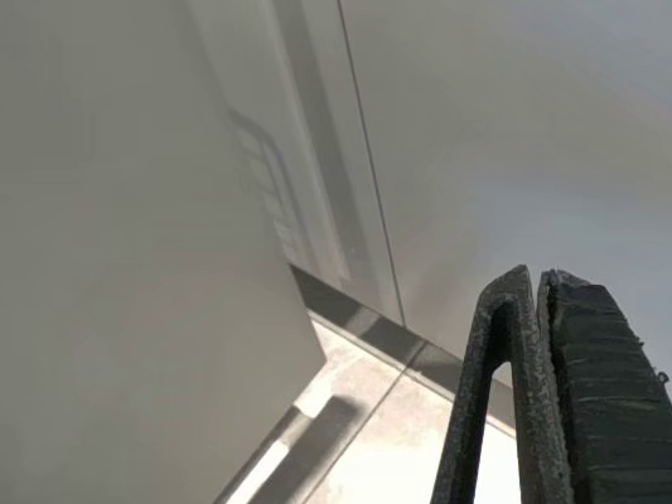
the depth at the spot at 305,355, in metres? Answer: That's 0.792 m.
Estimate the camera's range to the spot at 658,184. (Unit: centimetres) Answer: 42.5 cm from the camera.
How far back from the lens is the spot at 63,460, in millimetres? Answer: Close to 566 mm.
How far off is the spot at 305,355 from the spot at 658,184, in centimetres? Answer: Just about 44.1 cm.
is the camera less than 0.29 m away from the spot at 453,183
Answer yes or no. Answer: No
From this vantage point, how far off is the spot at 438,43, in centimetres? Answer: 47.8 cm, roughly.
